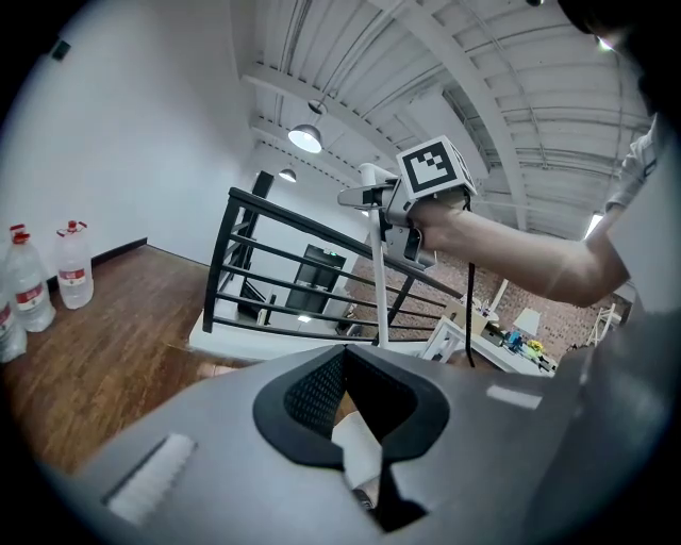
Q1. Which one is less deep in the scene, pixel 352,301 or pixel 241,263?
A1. pixel 352,301

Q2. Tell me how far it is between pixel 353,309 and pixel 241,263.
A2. around 5.55 m

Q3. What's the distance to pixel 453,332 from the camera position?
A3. around 0.96 m

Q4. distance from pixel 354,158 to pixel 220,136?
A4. around 3.02 m

